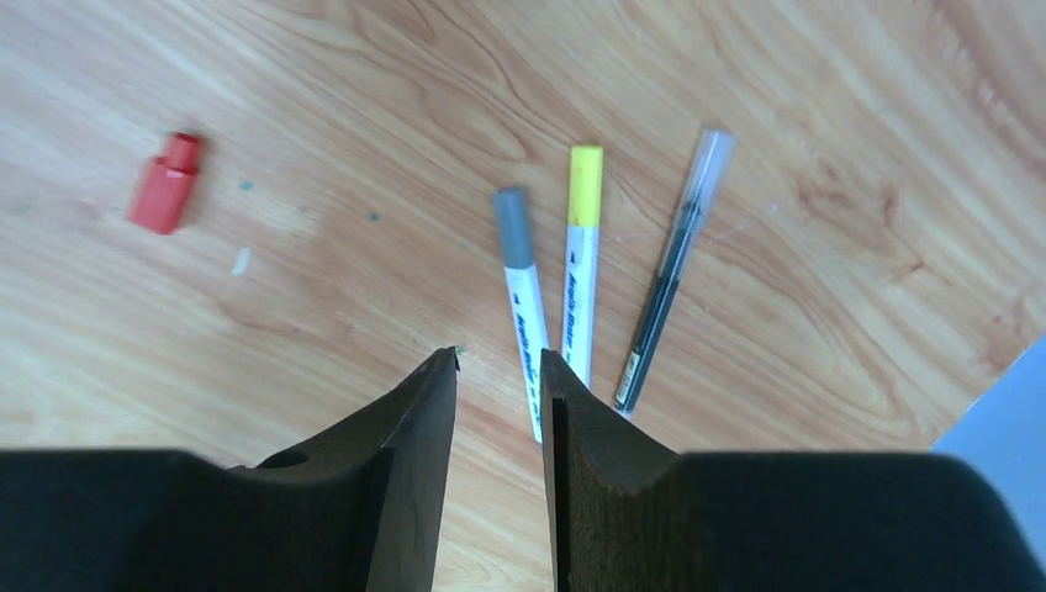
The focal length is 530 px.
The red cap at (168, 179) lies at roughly 17.3 cm from the camera.
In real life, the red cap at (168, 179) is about 3.5 cm long.
